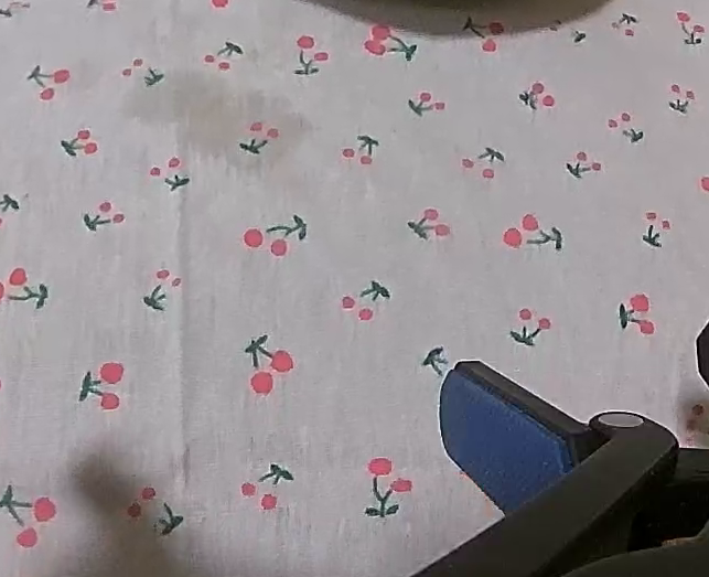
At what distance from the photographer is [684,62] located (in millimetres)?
302

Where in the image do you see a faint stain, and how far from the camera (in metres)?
[218,107], 0.273 metres

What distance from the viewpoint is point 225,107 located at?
0.273m

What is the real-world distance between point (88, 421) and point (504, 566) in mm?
166

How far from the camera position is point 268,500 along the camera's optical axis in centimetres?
21.2

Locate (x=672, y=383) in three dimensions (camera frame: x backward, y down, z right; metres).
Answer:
(-0.238, 0.030, 0.097)

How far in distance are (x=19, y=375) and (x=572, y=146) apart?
7.65 inches

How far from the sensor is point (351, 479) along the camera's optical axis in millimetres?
217

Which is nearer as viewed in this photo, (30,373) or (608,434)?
(608,434)

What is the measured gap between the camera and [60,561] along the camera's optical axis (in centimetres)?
19.7

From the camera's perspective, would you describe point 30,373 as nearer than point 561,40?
Yes

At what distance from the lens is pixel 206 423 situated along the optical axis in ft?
0.723

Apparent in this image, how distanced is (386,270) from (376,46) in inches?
3.60

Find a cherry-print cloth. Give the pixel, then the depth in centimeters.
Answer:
[75, 151], 25.8 centimeters

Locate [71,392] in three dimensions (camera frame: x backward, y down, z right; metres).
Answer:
(-0.220, 0.030, -0.078)

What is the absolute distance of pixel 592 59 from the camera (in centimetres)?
29.6

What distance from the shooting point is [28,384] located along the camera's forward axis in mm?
219

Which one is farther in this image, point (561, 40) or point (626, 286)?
point (561, 40)

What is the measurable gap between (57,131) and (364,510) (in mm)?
159
